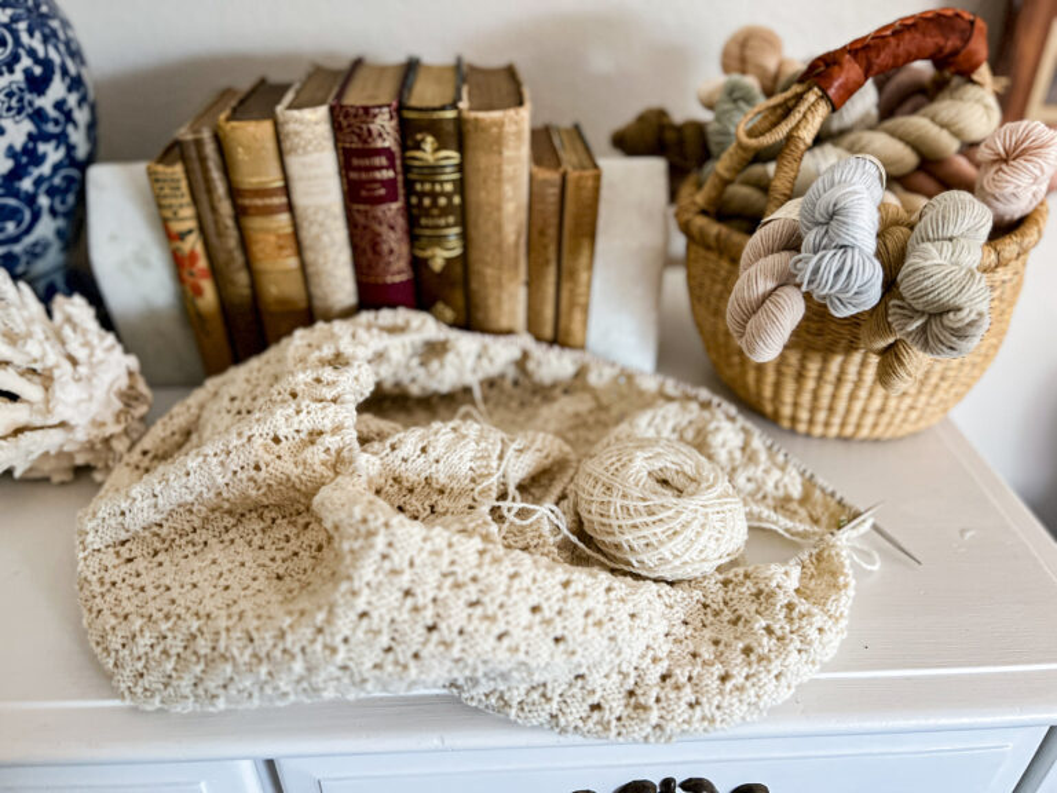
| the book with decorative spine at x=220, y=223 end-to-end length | 18.5 centimeters |
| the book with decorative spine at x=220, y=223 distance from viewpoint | 67.3 centimeters |
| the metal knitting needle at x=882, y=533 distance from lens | 60.8 centimeters |
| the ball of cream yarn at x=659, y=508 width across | 10.8 centimeters |
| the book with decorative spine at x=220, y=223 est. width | 2.7 centimeters |
